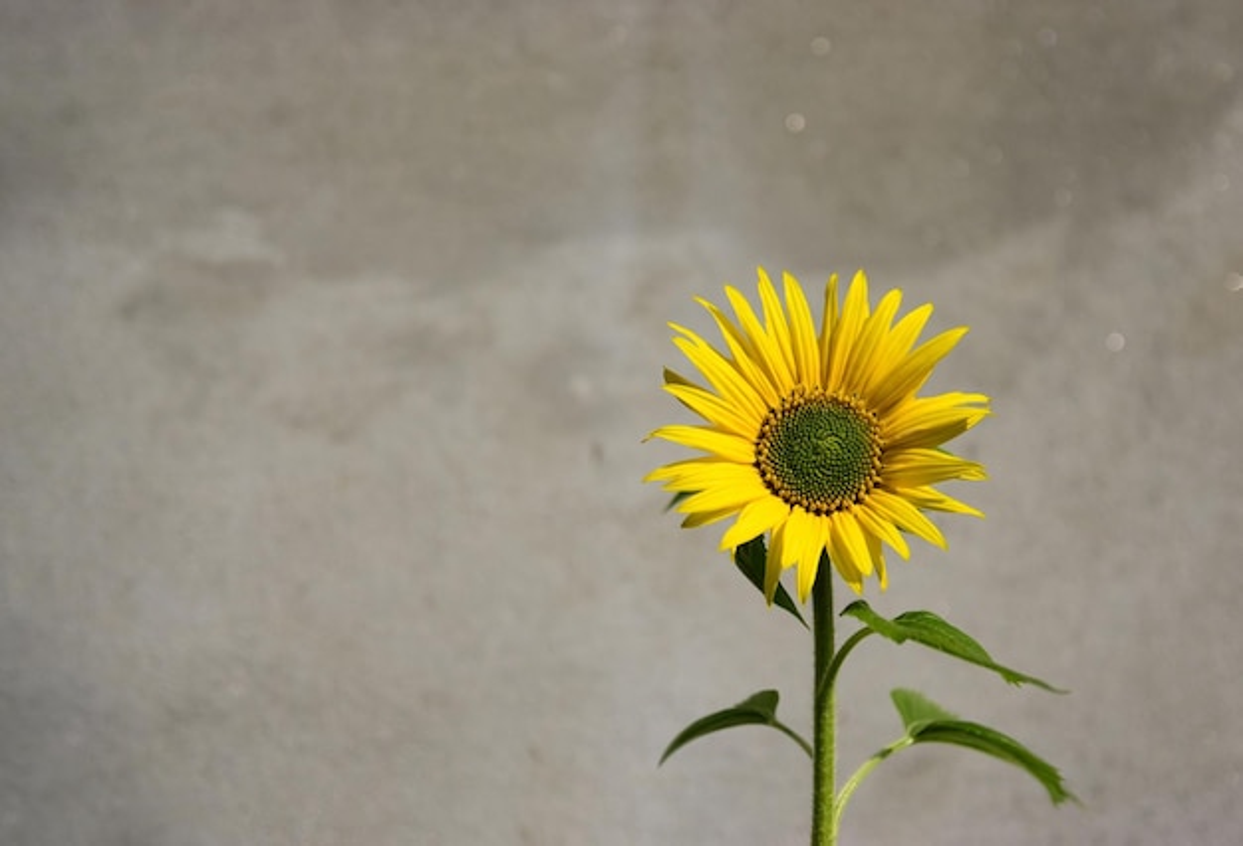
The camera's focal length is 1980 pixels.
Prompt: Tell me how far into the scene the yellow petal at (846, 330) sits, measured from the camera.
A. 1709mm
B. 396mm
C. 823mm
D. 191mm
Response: C.

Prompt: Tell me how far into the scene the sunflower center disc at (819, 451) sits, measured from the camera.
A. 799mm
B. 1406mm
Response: A.

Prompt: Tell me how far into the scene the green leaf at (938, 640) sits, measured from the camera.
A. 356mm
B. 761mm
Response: B.

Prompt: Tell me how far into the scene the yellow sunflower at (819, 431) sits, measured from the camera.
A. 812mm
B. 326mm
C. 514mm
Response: A.

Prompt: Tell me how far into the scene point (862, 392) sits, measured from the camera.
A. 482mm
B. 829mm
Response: B.

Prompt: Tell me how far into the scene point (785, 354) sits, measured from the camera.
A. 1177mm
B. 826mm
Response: B.

